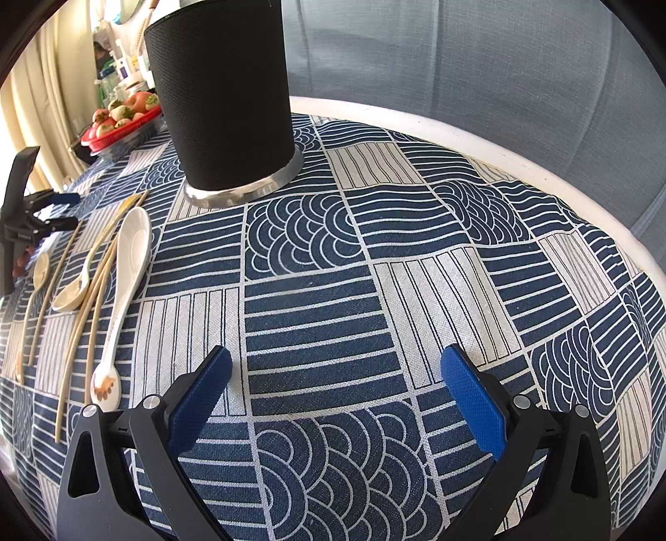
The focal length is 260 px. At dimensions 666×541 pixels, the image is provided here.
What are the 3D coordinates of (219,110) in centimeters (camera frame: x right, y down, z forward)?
(-7.4, -10.8, 13.0)

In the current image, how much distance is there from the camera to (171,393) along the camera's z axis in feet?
0.226

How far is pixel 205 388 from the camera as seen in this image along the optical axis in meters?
0.082

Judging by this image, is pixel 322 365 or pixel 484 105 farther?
pixel 484 105

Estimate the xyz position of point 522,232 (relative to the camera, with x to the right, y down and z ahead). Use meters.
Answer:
(0.150, -0.035, 0.160)

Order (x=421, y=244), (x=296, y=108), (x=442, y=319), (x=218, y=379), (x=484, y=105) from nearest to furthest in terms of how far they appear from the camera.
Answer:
(x=218, y=379) → (x=442, y=319) → (x=421, y=244) → (x=484, y=105) → (x=296, y=108)

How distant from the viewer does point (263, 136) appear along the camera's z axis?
16.1 centimetres

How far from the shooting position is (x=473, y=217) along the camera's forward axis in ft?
0.553

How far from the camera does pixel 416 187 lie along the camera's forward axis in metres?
0.191

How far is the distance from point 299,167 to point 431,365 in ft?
0.605

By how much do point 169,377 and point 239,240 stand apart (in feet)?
0.314

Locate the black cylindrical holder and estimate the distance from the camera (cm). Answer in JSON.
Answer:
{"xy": [225, 96], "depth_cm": 12.3}

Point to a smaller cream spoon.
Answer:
(73, 291)

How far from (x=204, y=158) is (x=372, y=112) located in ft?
0.852

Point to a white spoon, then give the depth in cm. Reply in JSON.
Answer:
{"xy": [125, 287], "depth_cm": 13.0}

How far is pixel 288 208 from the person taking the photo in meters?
0.176

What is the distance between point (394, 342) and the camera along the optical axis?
0.117 m

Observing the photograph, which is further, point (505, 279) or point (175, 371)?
point (505, 279)

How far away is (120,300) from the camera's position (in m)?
0.125

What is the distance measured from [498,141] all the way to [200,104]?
0.320 metres
